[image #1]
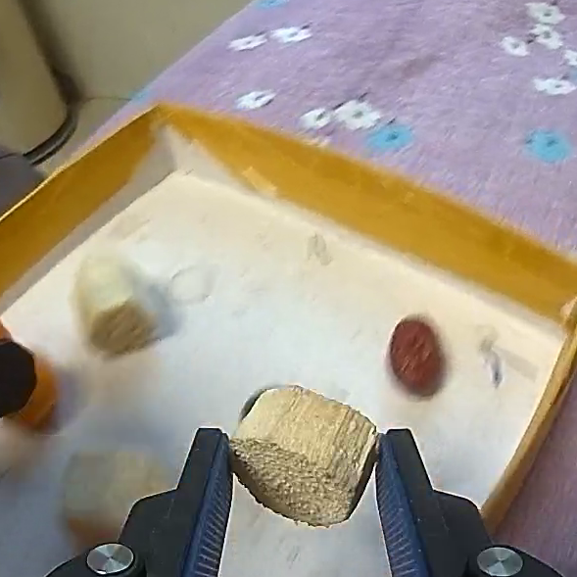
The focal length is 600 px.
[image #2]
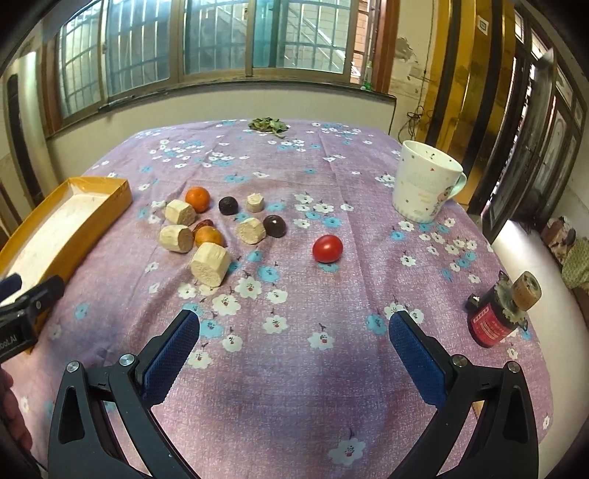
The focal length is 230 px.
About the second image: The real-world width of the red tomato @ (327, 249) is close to 3.2cm.
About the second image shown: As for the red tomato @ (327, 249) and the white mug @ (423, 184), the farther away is the white mug.
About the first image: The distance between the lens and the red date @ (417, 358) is 20.4cm.
